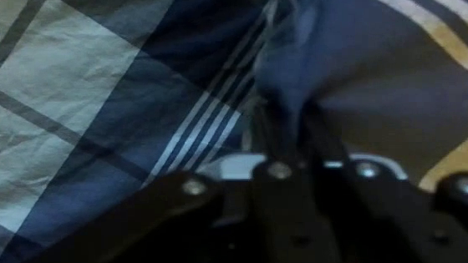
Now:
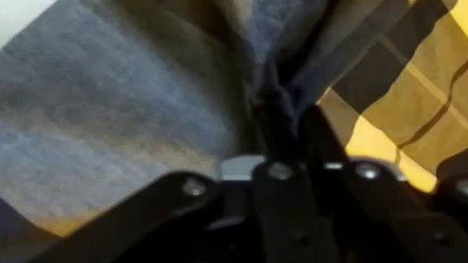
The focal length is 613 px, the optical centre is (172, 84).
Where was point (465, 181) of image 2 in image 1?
on the gripper
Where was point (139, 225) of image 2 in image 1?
on the gripper
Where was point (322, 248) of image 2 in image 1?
on the gripper
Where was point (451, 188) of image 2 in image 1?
on the gripper
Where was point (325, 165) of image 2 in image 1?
on the gripper
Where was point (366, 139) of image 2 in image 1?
out of view
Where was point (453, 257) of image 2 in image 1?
on the gripper
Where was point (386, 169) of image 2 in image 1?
on the gripper
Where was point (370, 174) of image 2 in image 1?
on the gripper
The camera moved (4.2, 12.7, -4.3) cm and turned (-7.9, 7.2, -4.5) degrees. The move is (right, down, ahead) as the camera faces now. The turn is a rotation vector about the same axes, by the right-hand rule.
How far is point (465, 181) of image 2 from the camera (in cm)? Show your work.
In image 1: it moves with the camera, so can't triangulate
Estimated depth: about 12.2 cm
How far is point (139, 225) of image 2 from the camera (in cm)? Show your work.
In image 1: it moves with the camera, so can't triangulate
Estimated depth: about 10.8 cm
